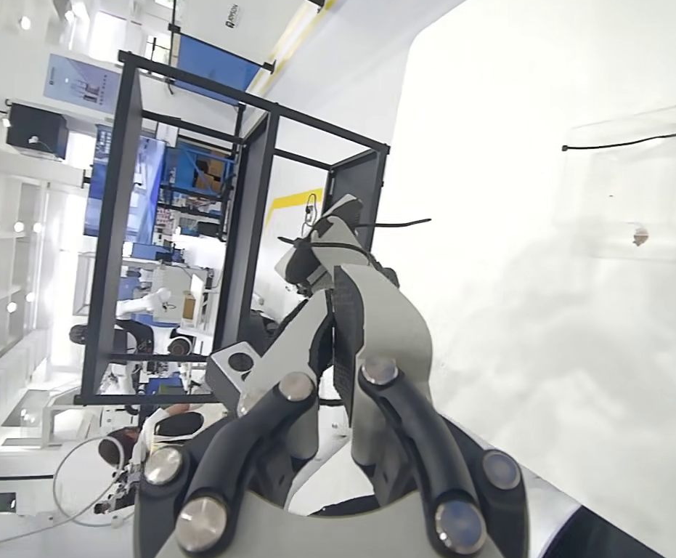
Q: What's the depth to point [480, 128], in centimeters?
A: Close to 46 centimeters.
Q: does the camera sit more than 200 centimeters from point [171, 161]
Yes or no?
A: Yes
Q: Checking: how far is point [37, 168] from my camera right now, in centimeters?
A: About 393 centimeters.
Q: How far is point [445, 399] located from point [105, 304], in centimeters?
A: Somewhere around 73 centimeters.
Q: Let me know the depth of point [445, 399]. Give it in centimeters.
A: It's 46 centimeters away.
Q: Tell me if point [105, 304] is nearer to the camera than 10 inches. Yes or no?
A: No
